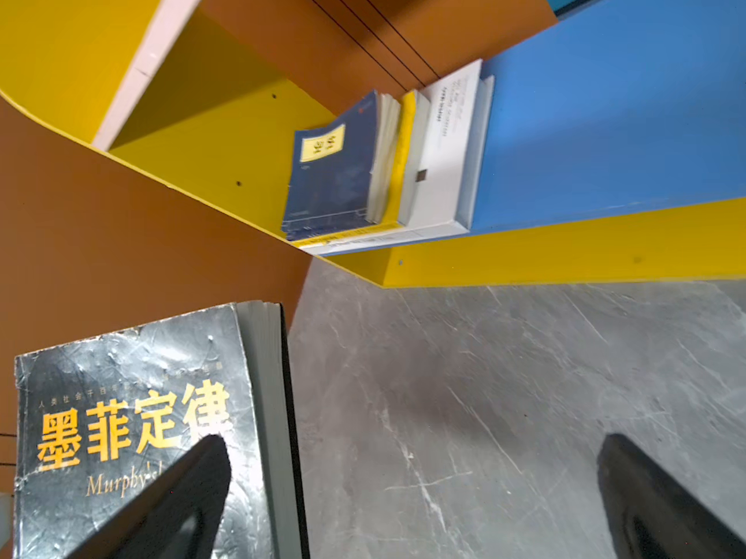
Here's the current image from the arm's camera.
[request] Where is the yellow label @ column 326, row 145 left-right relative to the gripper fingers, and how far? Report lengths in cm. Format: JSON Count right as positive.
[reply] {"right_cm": -10.1}
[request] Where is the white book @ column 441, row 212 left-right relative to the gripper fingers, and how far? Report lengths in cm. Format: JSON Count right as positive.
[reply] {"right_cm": 3.1}
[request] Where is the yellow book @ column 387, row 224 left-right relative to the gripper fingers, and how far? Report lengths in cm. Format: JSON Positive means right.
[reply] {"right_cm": -1.9}
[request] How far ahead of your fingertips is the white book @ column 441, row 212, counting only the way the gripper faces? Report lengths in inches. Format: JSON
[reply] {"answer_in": 10.2}
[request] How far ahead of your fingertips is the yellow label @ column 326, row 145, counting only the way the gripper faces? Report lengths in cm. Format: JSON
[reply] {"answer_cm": 42.4}
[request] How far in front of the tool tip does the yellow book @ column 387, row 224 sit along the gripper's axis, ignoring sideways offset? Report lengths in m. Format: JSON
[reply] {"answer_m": 0.285}
